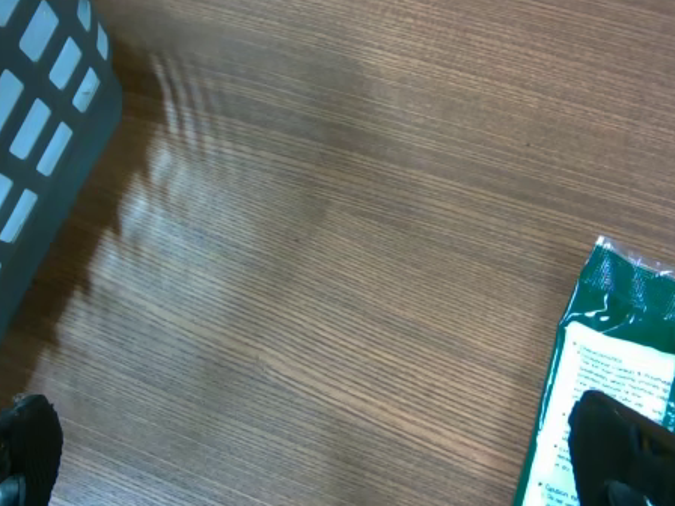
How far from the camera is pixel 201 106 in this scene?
0.959 ft

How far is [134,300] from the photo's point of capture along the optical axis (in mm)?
266

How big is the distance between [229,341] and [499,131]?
191 millimetres

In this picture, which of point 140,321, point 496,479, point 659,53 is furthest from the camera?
point 659,53

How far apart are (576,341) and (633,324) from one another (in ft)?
0.096

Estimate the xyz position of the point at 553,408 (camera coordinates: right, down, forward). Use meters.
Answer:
(0.102, 0.074, 0.236)

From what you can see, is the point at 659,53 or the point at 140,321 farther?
the point at 659,53

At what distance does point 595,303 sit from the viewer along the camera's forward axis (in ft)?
0.815

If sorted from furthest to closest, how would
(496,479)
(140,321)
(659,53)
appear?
(659,53), (140,321), (496,479)

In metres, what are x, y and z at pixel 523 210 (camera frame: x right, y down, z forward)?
(0.101, -0.024, 0.271)

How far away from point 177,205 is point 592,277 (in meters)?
0.226

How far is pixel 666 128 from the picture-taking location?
0.280m

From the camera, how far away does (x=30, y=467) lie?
0.080 metres

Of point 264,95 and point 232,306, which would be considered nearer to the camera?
point 232,306

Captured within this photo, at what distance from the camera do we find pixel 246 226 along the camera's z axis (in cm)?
27.4

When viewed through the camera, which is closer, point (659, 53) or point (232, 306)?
point (232, 306)

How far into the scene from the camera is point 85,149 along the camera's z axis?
264mm

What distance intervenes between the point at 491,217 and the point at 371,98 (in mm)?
98

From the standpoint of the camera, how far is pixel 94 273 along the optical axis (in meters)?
0.270

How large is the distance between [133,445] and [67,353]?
62 mm

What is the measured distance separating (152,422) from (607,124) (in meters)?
0.299

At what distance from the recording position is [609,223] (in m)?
0.268

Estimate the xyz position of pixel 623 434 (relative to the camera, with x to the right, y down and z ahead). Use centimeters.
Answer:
(4.6, 2.9, 8.1)
